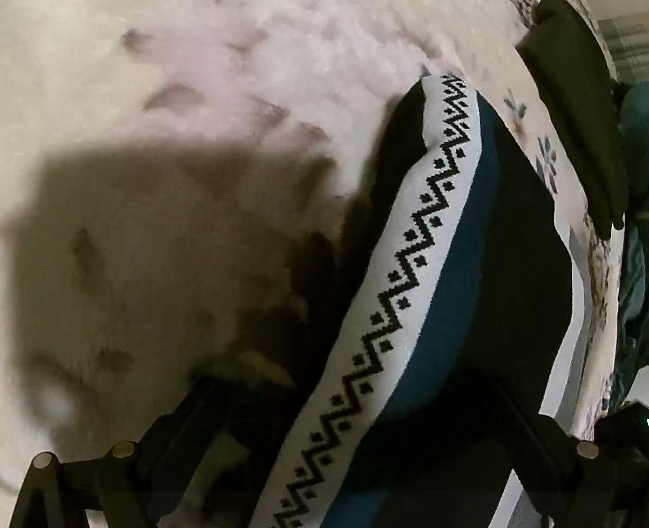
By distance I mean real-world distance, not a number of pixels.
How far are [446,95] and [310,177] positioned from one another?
0.229 feet

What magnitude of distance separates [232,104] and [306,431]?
0.12 m

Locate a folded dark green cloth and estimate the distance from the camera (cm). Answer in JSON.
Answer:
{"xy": [577, 95], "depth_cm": 27.4}

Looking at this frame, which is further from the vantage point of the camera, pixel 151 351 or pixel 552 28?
pixel 552 28

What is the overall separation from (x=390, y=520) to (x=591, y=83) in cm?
52.6

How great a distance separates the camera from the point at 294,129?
12.4cm

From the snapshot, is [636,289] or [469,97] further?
[636,289]

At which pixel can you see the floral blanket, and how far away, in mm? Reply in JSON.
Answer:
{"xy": [188, 78], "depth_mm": 100}

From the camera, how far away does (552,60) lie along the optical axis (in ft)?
0.85

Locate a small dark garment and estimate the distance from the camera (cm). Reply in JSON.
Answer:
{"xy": [459, 285], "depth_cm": 10.3}

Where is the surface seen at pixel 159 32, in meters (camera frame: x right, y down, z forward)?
(-0.064, -0.087, 0.091)

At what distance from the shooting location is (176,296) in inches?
3.93

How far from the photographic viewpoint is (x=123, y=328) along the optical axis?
9.0 centimetres

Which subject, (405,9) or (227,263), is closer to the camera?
(227,263)

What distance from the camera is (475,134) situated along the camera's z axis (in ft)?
0.38

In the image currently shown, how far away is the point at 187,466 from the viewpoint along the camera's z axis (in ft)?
0.25

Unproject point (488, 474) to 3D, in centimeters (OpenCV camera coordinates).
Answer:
(6.9, 9.0, 10.9)

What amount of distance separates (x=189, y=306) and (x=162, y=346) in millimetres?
16

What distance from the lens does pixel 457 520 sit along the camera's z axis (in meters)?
0.10

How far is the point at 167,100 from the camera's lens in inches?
3.79
